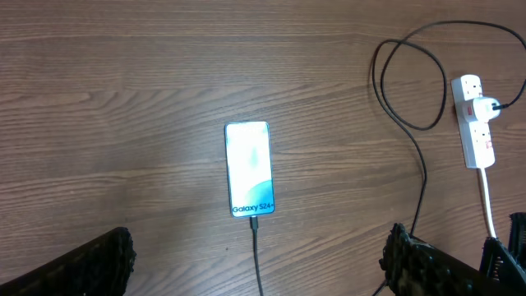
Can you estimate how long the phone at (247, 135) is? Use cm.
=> I make the phone at (247, 135) about 15.9 cm.
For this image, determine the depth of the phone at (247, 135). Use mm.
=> Depth: 456 mm.
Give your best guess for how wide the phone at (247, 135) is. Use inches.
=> Approximately 2.9 in.
